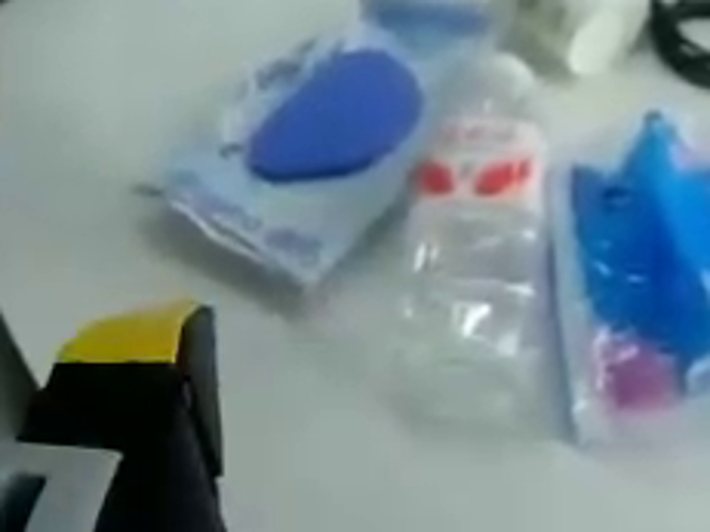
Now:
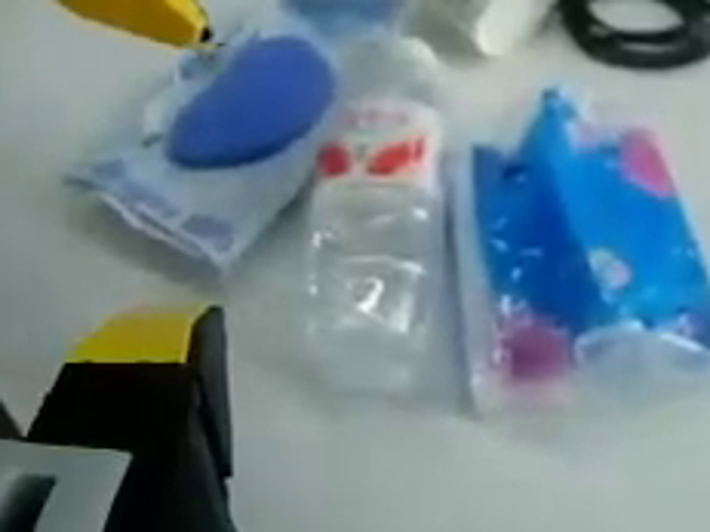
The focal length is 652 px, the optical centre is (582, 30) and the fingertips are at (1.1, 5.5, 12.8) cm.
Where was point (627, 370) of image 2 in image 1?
out of view
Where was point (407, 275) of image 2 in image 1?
[516, 298]
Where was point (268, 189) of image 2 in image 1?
[358, 205]
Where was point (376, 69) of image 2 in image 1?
[468, 85]
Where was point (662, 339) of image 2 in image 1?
out of view
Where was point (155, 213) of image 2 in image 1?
[233, 225]
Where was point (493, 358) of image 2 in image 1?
[597, 384]
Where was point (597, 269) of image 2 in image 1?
out of view
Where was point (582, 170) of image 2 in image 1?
[686, 194]
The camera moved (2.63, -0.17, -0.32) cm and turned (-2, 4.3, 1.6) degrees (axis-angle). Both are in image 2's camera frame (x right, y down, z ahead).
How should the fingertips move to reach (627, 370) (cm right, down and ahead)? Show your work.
Match in image 1: out of view, so can't triangulate
Depth ≈ 21.3 cm
Right of the camera ≈ 1.6 cm
Down from the camera ≈ 12.3 cm
Offset = (right, down, depth) - fingertips = (1.6, 12.3, 21.3) - (1.1, 5.5, 12.8) = (0.5, 6.8, 8.5) cm
If I closed now, would that point be between the fingertips? no
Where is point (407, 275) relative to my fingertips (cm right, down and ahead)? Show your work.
Match in image 1: (516, 298)
Lens distortion: too large to triangulate
Depth ≈ 21.3 cm
Right of the camera ≈ -6.2 cm
Down from the camera ≈ 8.6 cm
Offset = (right, down, depth) - fingertips = (-6.2, 8.6, 21.3) - (1.1, 5.5, 12.8) = (-7.3, 3.1, 8.5) cm
If I closed now, would that point be between the fingertips? no
